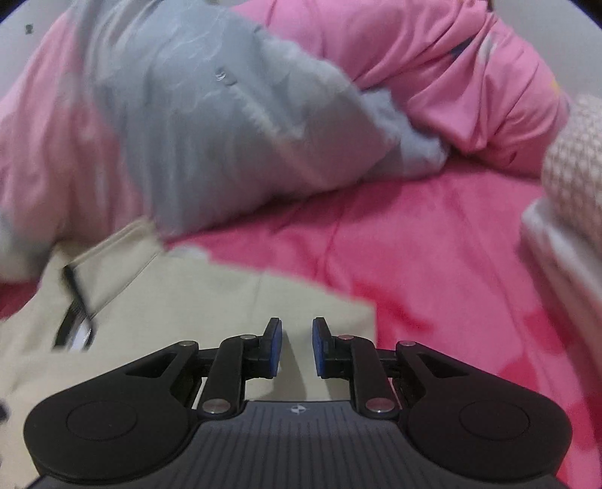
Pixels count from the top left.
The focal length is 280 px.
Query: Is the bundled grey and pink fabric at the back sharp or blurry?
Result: blurry
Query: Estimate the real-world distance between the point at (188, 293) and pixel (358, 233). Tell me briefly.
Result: 15.6 cm
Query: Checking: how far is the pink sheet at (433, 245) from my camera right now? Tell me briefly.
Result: It's roughly 22.9 cm from the lens.
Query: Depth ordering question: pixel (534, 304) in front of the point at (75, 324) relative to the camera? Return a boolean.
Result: True
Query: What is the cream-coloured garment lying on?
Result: the pink sheet
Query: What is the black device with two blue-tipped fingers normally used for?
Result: gripping objects
